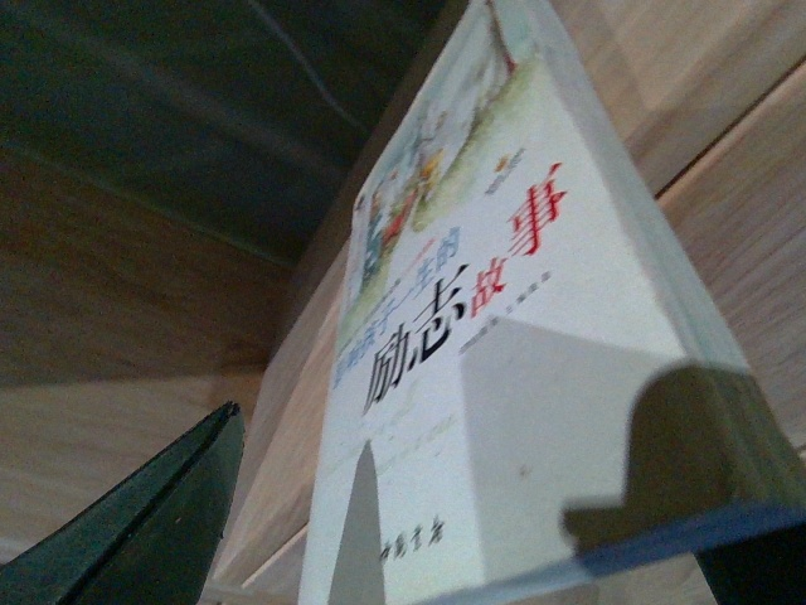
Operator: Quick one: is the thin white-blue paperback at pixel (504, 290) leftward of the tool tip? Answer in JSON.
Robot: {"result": false}
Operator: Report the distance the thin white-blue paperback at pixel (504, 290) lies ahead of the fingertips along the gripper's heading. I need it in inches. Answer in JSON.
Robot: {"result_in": 0.7}
